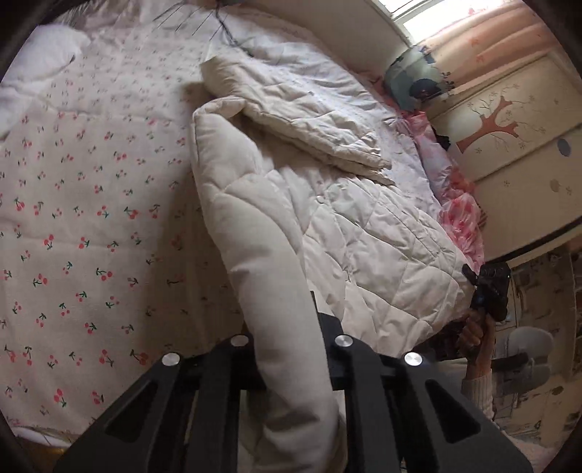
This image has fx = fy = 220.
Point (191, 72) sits 11.8 inches from the camera.
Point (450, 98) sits 39.9 inches from the camera.
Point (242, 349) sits 3.1 inches from the camera.
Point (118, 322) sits 5.5 inches from the camera.
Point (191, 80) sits 11.5 inches from the camera.
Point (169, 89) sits 10.1 inches from the camera.
